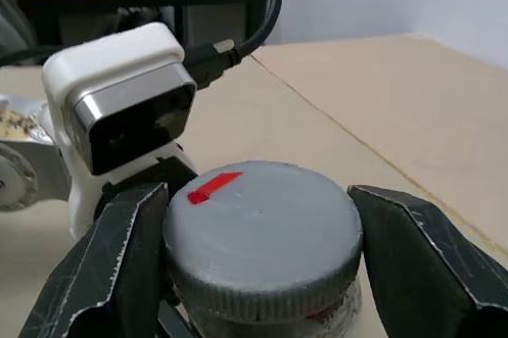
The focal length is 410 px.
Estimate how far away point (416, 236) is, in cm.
7.2
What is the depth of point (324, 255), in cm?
8.5
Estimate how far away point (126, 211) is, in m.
0.081
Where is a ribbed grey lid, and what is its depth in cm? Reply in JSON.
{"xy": [264, 232], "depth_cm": 9.1}
